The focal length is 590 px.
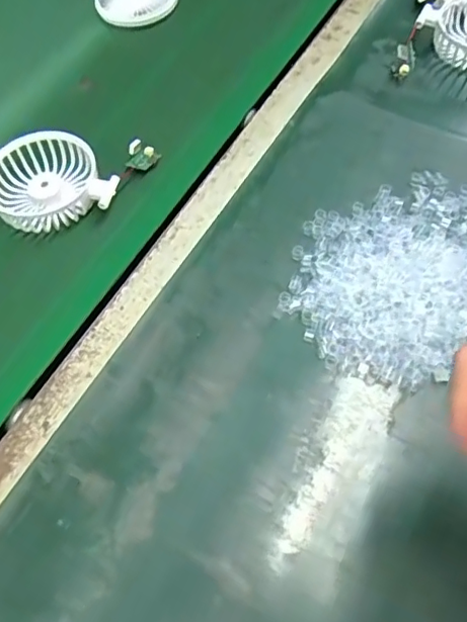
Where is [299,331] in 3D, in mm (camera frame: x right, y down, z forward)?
(45, 14, 405)

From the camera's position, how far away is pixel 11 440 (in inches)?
14.78

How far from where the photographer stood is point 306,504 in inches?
13.95

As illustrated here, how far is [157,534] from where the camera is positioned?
34.5cm

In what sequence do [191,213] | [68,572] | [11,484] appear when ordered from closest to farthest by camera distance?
1. [68,572]
2. [11,484]
3. [191,213]

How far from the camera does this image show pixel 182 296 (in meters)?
0.417

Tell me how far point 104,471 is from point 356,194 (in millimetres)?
278

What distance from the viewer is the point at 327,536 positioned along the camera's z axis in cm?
34.9

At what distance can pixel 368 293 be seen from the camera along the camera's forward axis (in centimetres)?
40.3

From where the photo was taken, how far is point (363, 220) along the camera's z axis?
1.451 feet

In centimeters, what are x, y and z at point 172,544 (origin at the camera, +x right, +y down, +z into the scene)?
(-3.5, 13.3, 34.3)

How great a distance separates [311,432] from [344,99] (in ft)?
0.978

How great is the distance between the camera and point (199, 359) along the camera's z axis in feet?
1.299

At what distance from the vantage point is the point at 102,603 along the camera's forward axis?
0.321m

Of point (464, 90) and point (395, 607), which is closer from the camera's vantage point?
point (395, 607)

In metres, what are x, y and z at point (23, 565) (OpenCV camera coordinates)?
(-0.116, 0.141, 0.330)

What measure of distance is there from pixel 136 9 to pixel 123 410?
1.448 feet

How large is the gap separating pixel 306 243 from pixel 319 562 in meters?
0.215

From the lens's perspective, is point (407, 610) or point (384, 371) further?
point (384, 371)

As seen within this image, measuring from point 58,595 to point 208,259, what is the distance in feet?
0.761

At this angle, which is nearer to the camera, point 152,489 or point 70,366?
point 152,489

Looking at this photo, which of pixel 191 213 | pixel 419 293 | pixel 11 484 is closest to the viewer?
pixel 11 484

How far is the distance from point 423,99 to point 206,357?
312mm
